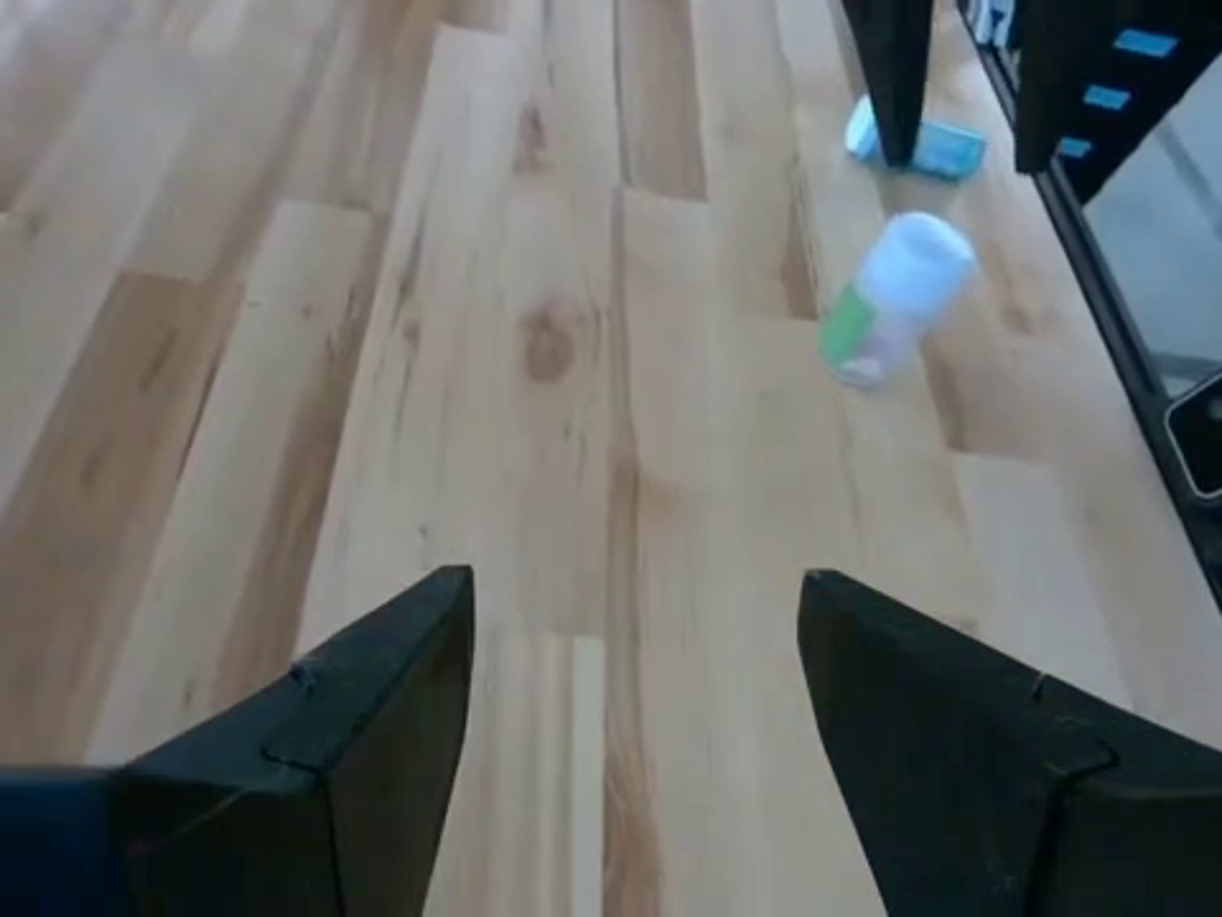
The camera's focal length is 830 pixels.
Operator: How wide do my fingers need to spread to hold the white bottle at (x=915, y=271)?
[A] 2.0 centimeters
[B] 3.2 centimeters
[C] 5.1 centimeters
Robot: B
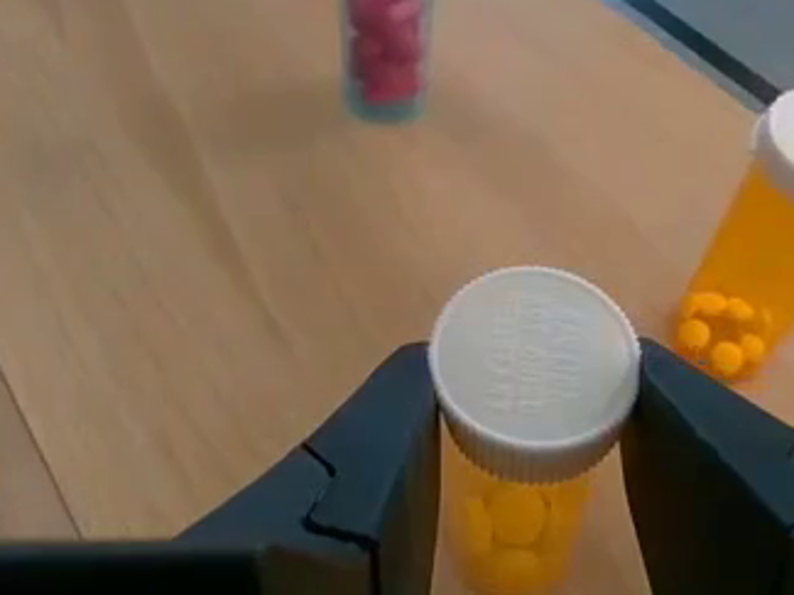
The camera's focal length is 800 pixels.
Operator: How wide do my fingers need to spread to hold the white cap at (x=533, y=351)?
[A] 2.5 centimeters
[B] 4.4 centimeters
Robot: A
